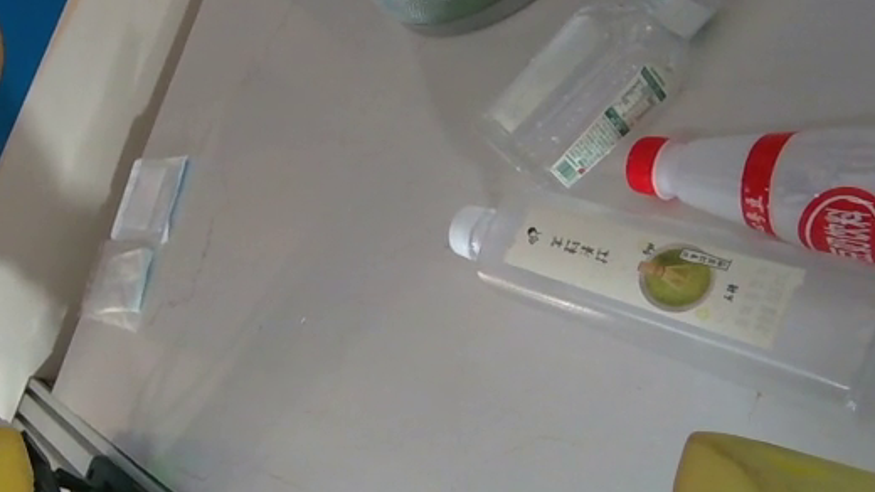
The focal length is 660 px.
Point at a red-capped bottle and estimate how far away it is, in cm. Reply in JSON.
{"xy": [776, 184], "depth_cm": 27.0}
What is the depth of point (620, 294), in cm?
28.5
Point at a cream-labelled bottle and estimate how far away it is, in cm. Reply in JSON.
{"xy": [652, 283], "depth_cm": 27.8}
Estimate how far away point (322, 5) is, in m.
0.630
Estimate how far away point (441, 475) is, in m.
0.378
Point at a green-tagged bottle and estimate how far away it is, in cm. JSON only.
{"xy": [615, 74], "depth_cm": 33.9}
